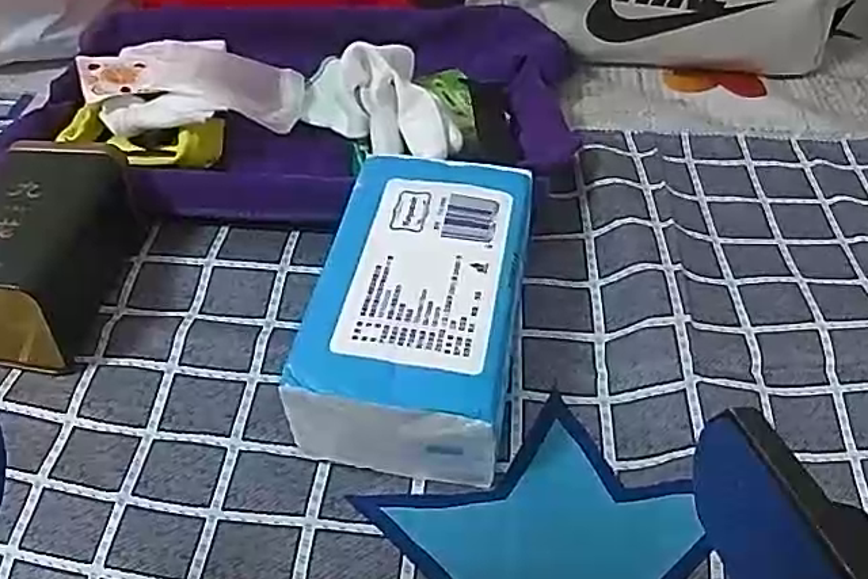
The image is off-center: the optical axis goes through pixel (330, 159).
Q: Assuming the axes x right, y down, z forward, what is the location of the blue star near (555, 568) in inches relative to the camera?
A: (3.2, 6.3, 12.0)
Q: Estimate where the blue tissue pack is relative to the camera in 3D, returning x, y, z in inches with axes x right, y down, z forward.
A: (0.7, 3.1, 13.0)
